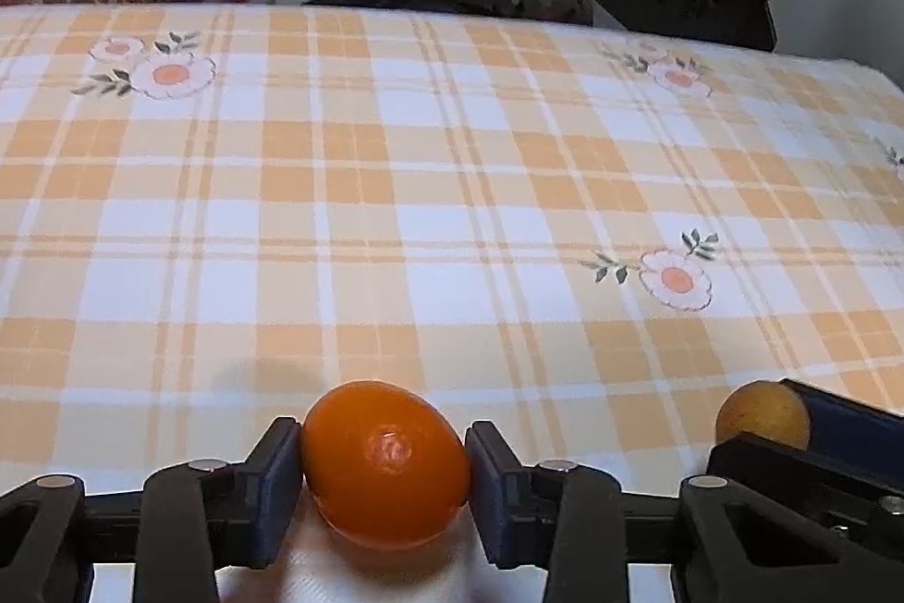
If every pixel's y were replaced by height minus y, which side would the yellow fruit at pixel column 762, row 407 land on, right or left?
right
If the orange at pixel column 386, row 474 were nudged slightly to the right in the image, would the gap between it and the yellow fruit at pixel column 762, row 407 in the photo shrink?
yes
